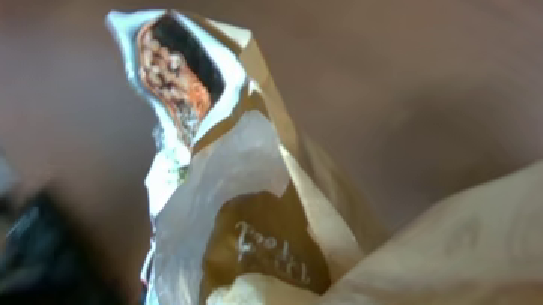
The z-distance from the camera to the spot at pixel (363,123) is 0.303 meters.
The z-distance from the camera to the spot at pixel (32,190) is 0.601 meters.
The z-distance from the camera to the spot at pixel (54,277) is 0.435 meters.
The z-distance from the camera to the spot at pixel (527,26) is 0.243 meters.
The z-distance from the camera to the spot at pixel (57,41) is 0.569 meters.
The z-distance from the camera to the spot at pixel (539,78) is 0.238 meters.
